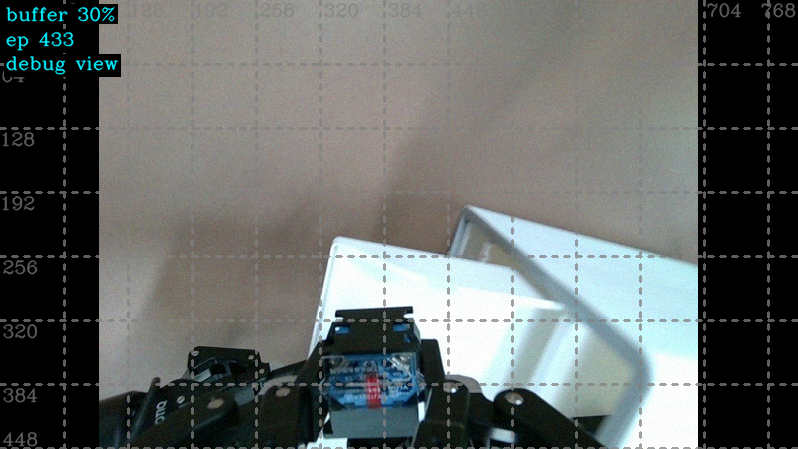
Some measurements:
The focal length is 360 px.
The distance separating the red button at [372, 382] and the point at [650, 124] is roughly 46.9 cm.
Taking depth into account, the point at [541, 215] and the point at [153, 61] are 44.8 cm apart.
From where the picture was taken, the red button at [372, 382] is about 12.8 cm away.
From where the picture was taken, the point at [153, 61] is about 33.8 cm away.
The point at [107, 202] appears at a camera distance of 37.4 cm.
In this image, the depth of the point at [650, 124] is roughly 43.1 cm.
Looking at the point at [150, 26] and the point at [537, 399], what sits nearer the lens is the point at [537, 399].
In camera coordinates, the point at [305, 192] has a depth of 40.1 cm.
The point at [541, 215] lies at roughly 45.2 cm from the camera.
